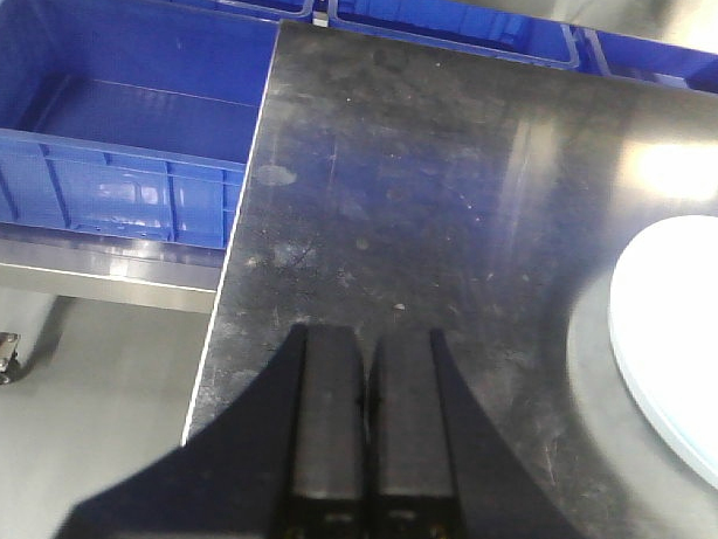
The spot at pixel (x=391, y=102) and the spot at pixel (x=588, y=471): distance? Report lengths in centimetres.
Answer: 26.1 centimetres
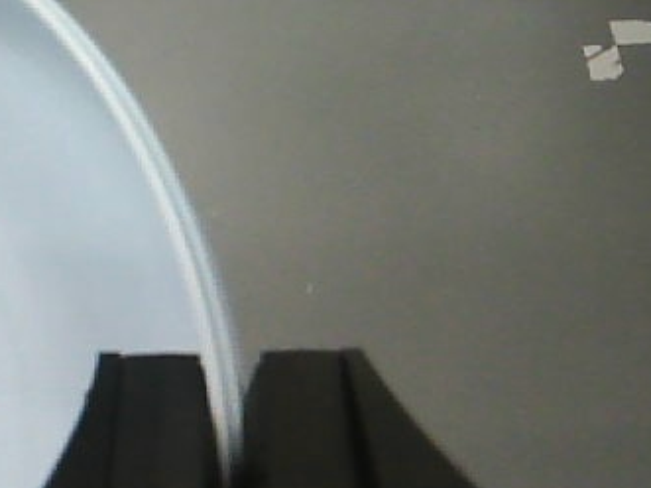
The spot at pixel (x=486, y=158) and the spot at pixel (x=433, y=99): distance? Report lengths in centimetres.
Answer: 12.0 centimetres
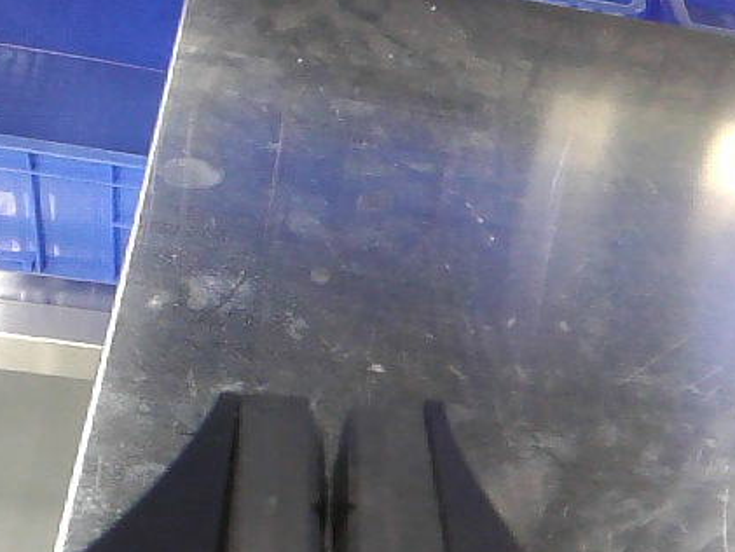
The spot at pixel (x=486, y=324) and the spot at pixel (x=0, y=193): distance? Report lengths in centimetres.
Answer: 45.7 centimetres
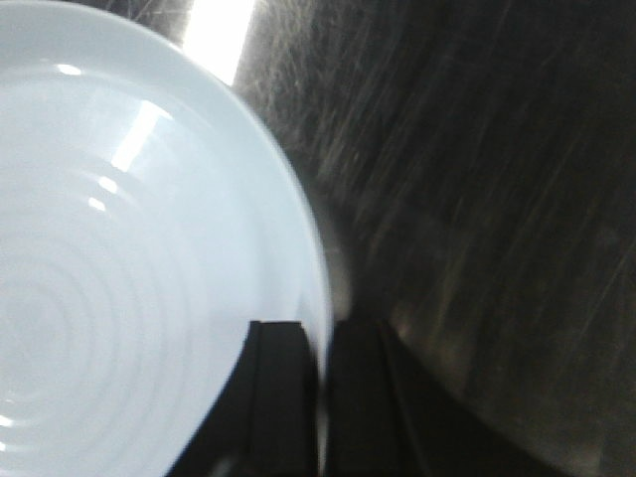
The spot at pixel (x=46, y=226) and the spot at pixel (x=329, y=141): distance? Report lengths in centimetres.
Answer: 8.9 centimetres
